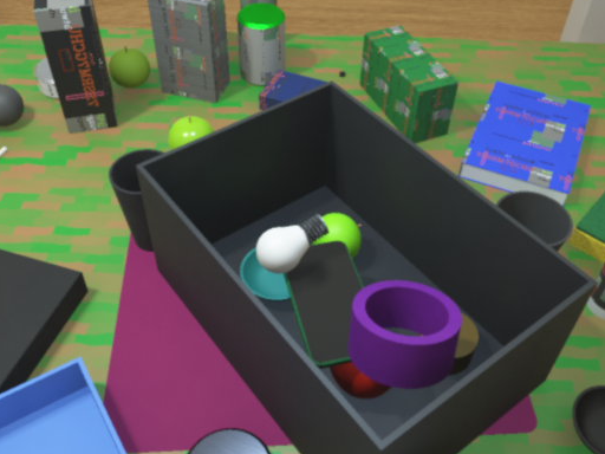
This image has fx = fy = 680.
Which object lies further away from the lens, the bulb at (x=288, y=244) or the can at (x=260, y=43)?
can

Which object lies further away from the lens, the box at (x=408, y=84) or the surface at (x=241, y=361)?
box at (x=408, y=84)

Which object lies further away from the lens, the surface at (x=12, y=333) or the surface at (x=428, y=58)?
surface at (x=428, y=58)

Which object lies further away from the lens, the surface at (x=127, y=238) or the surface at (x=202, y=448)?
surface at (x=127, y=238)

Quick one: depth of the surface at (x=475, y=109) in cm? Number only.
105.3

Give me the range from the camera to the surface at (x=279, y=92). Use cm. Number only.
102.4

